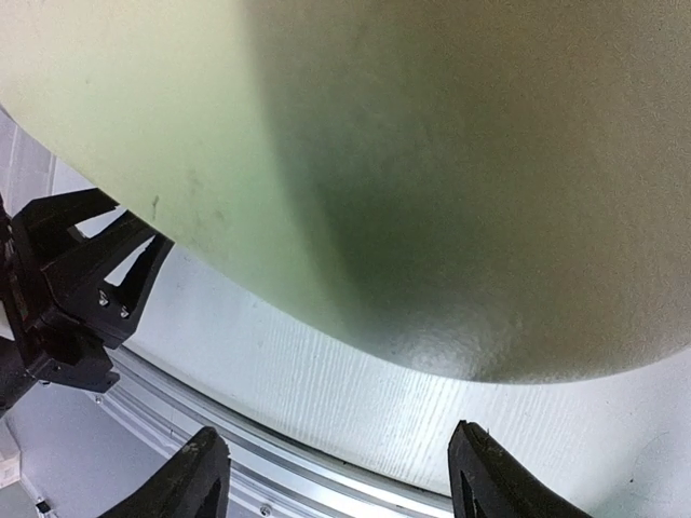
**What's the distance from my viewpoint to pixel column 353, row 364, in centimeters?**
26.1

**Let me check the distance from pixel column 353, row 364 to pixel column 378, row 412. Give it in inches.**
1.6

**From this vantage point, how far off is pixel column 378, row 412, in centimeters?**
25.5

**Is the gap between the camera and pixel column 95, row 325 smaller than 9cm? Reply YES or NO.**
NO.

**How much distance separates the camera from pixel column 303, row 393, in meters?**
0.277

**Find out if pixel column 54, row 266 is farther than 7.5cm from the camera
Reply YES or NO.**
YES.

